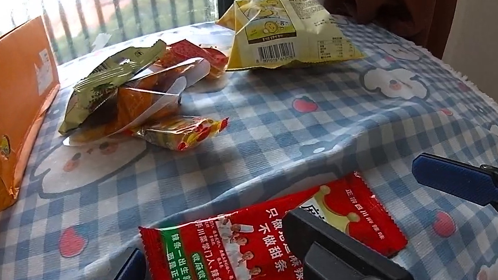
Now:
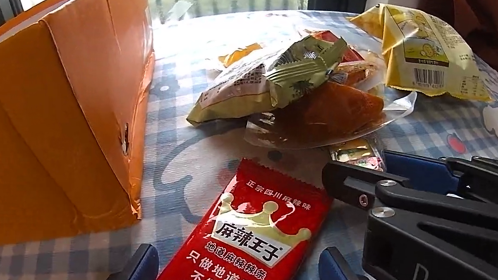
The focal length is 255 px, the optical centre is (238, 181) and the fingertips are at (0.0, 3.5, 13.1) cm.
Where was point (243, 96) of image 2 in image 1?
[74, 106]
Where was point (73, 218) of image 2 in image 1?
out of view
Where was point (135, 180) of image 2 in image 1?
[17, 175]
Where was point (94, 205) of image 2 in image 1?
out of view
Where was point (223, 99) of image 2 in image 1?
[69, 111]
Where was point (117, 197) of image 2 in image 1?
out of view
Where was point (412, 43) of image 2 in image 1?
[254, 25]
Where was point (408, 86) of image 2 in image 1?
[251, 64]
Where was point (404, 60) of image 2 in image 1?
[247, 42]
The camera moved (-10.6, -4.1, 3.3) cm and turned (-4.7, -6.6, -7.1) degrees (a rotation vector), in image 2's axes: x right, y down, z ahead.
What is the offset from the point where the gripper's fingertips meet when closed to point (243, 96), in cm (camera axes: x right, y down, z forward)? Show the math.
In image 1: (74, 106)
Lens distortion: too large to triangulate
Estimated depth ≈ 14.3 cm
Right of the camera ≈ 0.3 cm
Down from the camera ≈ -5.0 cm
Offset = (right, down, depth) - fingertips = (0.3, -5.0, 14.3) - (0.0, 3.5, 13.1) = (0.3, -8.5, 1.2) cm
Would the fingertips close on that exact spot? no
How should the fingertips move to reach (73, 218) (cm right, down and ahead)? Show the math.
In image 1: out of view, so can't triangulate
Estimated depth ≈ 11.5 cm
Right of the camera ≈ -8.8 cm
Down from the camera ≈ 2.0 cm
Offset = (right, down, depth) - fingertips = (-8.8, 2.0, 11.5) - (0.0, 3.5, 13.1) = (-8.8, -1.5, -1.6) cm
Would the fingertips close on that exact spot? no
